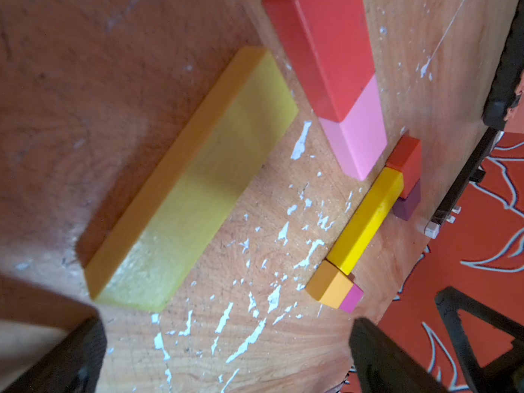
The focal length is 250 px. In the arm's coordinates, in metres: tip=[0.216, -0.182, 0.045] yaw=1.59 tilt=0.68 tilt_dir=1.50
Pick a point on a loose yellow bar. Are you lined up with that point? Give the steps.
Loose yellow bar: at (193, 180)
Going straight down, the gripper lands at: (185, 279)
Offset right in the picture ≈ 0.001 m
Offset up in the picture ≈ 0.053 m
Picture right, in the arm's axes = (cos(yaw), sin(yaw)) = (cos(1.59), sin(1.59)) = (-0.019, 1.000)
Picture up, in the arm's axes = (-sin(yaw), cos(yaw)) = (-1.000, -0.019)
Move = offset right × picture right + offset up × picture up = 0.001 × (-0.019, 1.000) + 0.053 × (-1.000, -0.019) = (-0.053, 0.000) m
Goal = tip + move = (0.216, -0.182) + (-0.053, 0.000) = (0.163, -0.182) m
Distance to move = √((-0.053)² + 0.000²) = 0.053 m
Lined up (within 0.02 m)? 0.053 ≥ 0.02, so no
